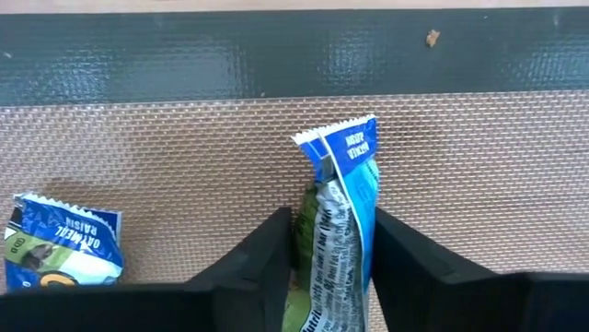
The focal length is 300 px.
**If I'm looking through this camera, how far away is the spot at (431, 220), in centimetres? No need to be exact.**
12 cm

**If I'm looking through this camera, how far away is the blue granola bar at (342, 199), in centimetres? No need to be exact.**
8 cm

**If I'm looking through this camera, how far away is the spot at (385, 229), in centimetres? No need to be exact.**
8 cm

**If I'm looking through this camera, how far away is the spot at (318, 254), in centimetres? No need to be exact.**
9 cm

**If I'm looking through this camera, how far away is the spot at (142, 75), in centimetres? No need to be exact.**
9 cm

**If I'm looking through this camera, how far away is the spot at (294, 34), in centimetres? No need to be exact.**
9 cm

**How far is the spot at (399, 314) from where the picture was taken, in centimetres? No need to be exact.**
7 cm

